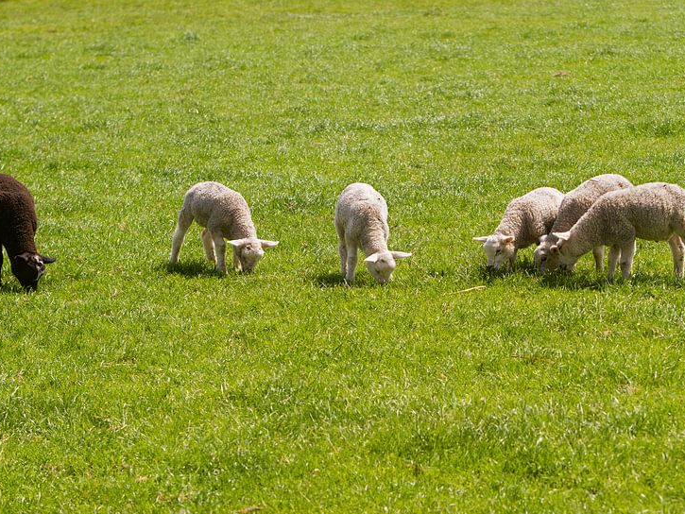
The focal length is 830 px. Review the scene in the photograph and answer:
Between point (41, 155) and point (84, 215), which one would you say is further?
point (41, 155)

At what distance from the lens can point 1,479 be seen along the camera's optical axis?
23.5 feet

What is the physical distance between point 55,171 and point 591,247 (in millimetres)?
13085

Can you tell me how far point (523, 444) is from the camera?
6984mm

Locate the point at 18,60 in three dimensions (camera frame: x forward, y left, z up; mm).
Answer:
(32698, 12802, 7744)

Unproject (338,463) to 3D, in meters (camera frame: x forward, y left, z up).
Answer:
(7.02, 0.03, -1.75)

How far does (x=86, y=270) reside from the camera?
42.1 ft

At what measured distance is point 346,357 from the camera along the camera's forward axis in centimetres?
913

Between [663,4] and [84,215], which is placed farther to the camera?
[663,4]

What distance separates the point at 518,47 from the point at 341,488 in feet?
91.3

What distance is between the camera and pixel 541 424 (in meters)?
7.24

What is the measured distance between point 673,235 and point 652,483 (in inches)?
212

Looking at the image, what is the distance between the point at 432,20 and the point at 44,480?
116 ft

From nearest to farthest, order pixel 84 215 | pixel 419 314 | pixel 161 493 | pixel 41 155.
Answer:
pixel 161 493 < pixel 419 314 < pixel 84 215 < pixel 41 155

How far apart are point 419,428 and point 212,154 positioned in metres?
14.1

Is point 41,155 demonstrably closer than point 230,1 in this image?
Yes

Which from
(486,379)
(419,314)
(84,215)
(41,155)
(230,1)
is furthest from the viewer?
(230,1)

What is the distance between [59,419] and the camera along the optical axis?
26.4ft

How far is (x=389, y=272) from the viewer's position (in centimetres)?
1163

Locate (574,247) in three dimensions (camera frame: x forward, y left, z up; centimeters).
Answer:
(1129, -317, 14)

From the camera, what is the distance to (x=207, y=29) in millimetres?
39001

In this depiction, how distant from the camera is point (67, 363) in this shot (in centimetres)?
937

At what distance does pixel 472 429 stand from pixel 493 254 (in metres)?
4.86
